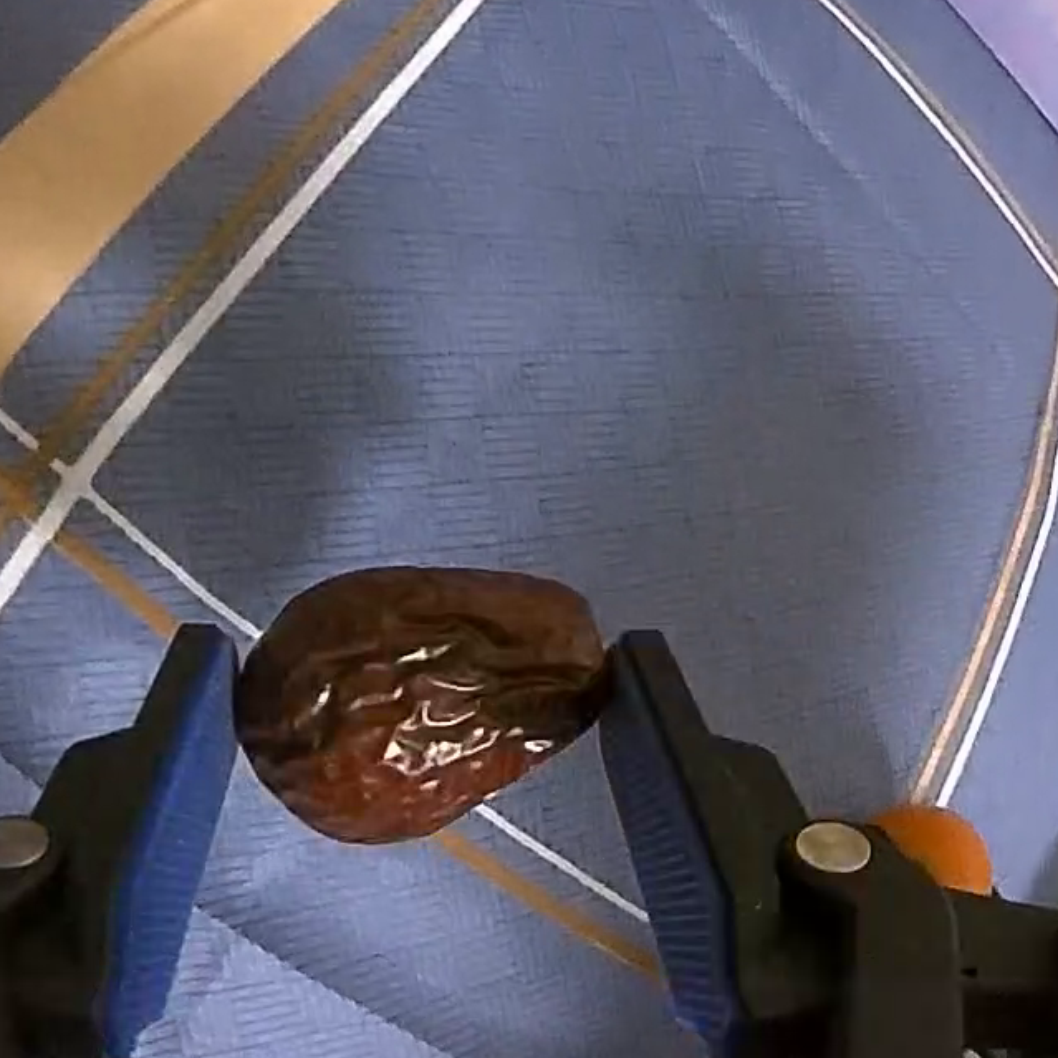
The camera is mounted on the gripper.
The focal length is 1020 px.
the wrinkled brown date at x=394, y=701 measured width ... 4.2 cm
